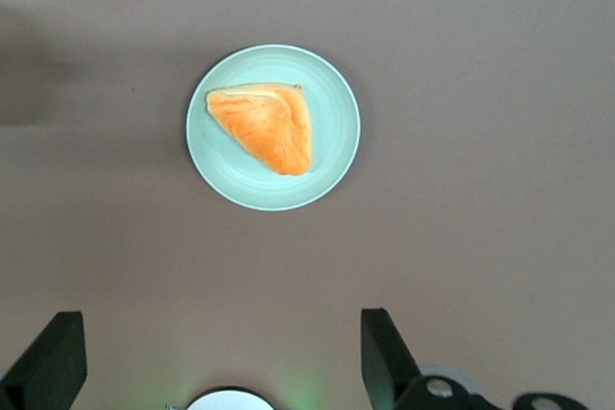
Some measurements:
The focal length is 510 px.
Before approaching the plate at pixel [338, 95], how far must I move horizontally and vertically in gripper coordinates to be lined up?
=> 9.8 centimeters right and 4.4 centimeters up
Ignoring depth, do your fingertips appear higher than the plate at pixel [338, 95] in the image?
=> Nope
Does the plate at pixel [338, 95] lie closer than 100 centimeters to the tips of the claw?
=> Yep
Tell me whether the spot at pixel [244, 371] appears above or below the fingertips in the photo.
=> Below
